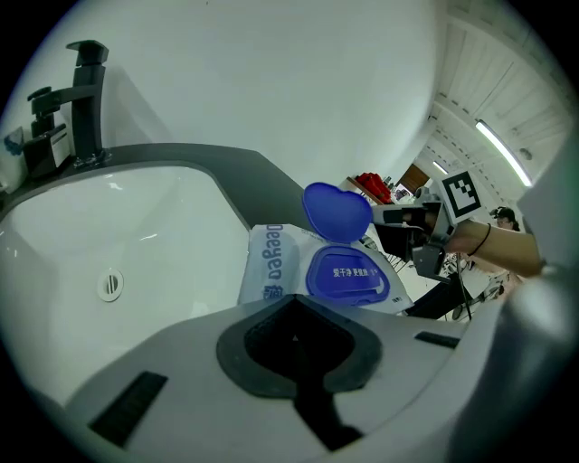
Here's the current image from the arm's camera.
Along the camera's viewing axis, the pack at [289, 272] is 12 cm out.
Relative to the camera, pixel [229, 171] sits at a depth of 23 cm.
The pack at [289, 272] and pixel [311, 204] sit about 9 cm from each other.
